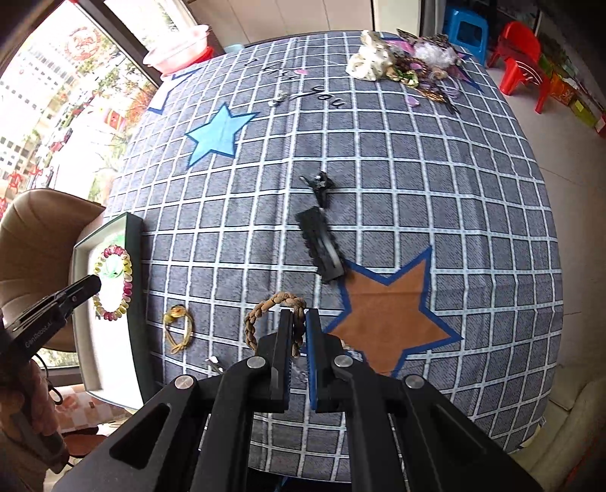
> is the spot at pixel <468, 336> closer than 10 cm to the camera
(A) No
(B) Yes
A
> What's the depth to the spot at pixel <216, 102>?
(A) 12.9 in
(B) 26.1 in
A
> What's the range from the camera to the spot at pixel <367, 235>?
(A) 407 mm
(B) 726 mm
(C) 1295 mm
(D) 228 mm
D
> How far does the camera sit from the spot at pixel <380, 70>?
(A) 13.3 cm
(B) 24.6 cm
B
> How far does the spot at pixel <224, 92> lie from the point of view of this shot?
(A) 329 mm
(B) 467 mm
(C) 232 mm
A
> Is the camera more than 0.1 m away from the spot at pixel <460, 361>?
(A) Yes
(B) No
A
